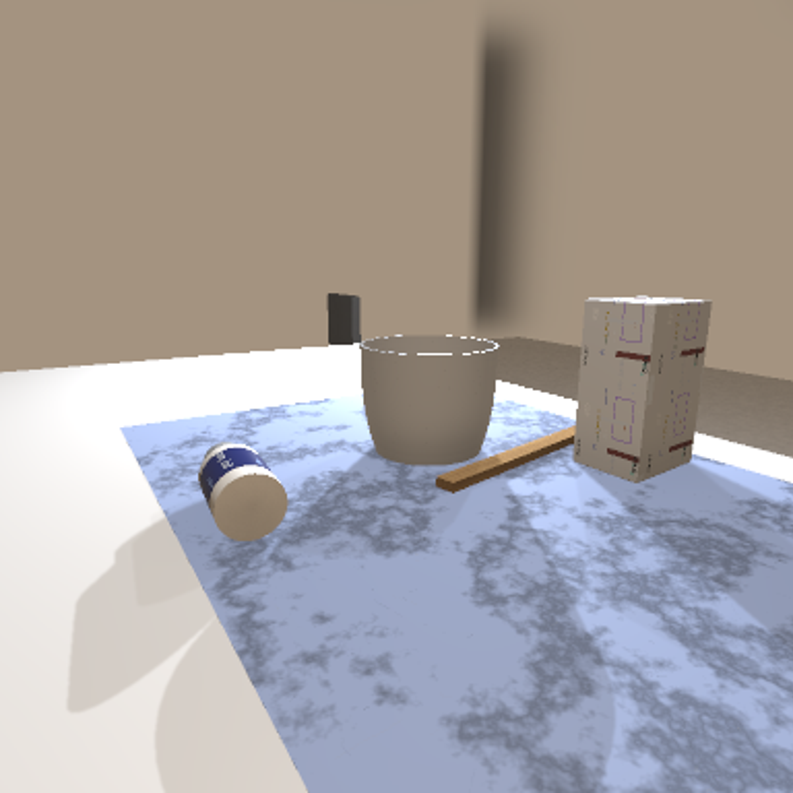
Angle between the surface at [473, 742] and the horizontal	0 degrees
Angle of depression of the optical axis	14 degrees
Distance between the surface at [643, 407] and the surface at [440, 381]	15.8 cm
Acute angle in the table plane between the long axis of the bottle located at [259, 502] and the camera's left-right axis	63 degrees
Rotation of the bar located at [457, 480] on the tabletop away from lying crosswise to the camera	41 degrees
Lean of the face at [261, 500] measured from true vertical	0 degrees
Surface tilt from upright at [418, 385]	2 degrees
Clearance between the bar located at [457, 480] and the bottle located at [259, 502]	12.0 cm
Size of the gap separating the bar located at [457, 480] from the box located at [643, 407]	2.5 cm
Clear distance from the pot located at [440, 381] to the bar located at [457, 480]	1.8 cm
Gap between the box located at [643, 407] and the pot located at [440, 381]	7.0 cm
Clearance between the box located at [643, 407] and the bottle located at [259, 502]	25.4 cm
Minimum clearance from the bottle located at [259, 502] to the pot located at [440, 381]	10.8 cm
